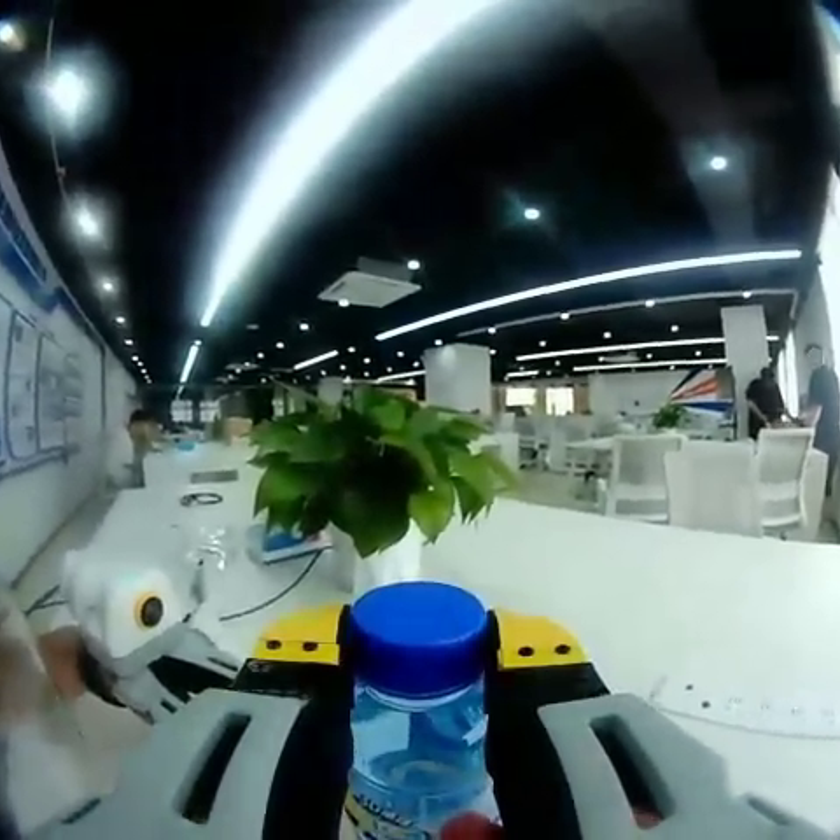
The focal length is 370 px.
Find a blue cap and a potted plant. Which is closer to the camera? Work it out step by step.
Blue cap: at (419, 630), depth ≈ 8.4 cm
Potted plant: at (377, 468), depth ≈ 44.1 cm
Comparison: 8.4 < 44.1
Answer: blue cap
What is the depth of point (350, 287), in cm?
385.9
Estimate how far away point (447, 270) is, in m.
3.675
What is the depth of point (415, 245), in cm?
322.2
